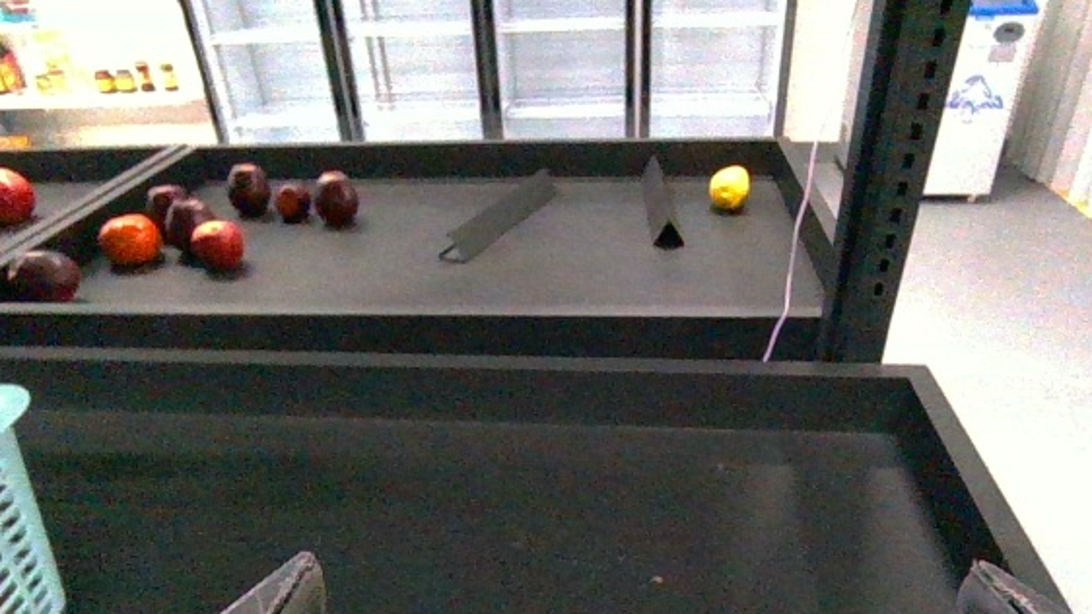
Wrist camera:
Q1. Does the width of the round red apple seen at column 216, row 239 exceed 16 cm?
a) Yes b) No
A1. b) No

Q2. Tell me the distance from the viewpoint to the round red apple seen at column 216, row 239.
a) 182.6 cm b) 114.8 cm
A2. b) 114.8 cm

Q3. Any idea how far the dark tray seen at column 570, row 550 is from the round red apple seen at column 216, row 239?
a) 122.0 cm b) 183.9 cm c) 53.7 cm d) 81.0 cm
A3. d) 81.0 cm

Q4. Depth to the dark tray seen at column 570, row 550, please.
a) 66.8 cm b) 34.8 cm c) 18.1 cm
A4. a) 66.8 cm

